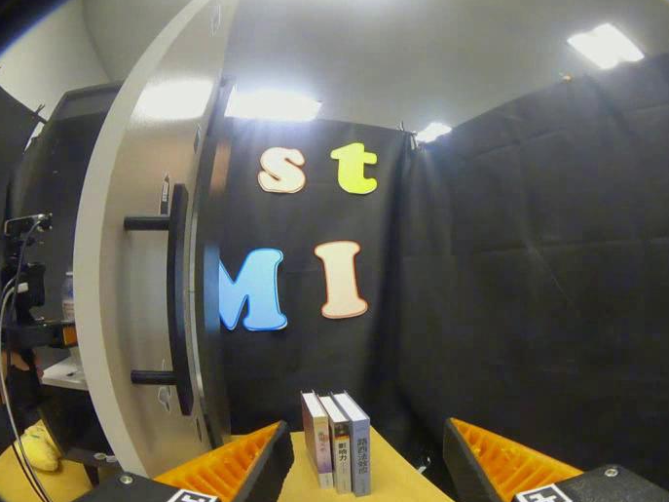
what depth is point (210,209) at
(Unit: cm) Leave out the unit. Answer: 47.1
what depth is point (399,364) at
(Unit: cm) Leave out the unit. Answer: 102.4
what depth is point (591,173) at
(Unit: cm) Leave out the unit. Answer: 55.4
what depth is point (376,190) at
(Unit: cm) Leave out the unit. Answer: 117.4
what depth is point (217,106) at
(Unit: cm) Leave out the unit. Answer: 45.7
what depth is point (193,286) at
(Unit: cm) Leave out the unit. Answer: 42.1
